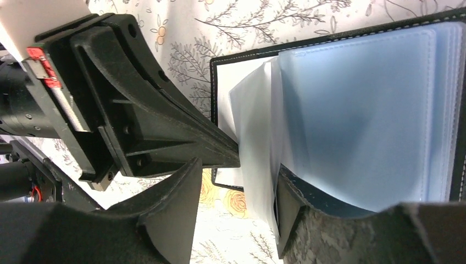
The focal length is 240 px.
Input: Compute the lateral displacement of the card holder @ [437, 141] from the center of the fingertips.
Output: Laterally, the card holder @ [437, 141] lies away from the gripper tips by 10.1 centimeters right.
